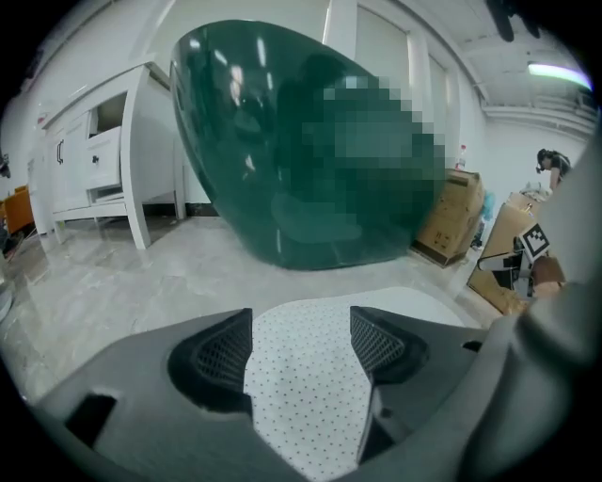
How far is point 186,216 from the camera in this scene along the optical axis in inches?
31.61

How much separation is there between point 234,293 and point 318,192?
33.1 centimetres

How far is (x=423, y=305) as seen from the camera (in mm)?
358

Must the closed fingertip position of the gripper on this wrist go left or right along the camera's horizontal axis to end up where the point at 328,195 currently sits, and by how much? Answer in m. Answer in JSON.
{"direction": "right", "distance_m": 0.056}

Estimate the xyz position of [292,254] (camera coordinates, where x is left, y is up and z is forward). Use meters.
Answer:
(0.028, -0.043, 0.420)

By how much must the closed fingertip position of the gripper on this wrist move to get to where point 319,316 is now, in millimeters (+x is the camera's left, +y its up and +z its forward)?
(-34, -127, 200)

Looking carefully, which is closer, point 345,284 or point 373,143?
point 373,143

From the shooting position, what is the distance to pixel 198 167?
28.1 centimetres

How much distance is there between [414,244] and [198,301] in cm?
111.7

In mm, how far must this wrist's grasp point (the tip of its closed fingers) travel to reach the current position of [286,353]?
195

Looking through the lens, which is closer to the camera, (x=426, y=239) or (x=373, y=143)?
(x=373, y=143)

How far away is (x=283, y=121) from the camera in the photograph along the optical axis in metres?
0.213

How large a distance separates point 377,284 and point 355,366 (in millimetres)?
307

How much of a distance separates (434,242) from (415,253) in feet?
0.440

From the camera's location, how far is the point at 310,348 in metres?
0.235

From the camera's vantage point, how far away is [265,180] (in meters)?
0.281

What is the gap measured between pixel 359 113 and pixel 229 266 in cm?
54.7

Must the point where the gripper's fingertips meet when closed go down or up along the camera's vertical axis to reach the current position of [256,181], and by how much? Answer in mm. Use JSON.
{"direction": "up", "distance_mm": 179}

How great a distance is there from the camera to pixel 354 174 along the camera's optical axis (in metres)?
0.305

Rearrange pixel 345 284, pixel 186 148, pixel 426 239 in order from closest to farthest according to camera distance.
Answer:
pixel 186 148
pixel 345 284
pixel 426 239

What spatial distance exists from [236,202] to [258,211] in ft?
0.186

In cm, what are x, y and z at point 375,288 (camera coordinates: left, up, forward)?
(-24.8, -16.1, 43.0)

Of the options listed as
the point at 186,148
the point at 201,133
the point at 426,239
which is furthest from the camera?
the point at 426,239

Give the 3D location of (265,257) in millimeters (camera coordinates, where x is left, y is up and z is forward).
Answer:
(118, -56, 457)

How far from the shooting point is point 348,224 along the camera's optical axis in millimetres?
389

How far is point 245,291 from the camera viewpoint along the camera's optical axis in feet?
1.168

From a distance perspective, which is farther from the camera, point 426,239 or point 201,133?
point 426,239
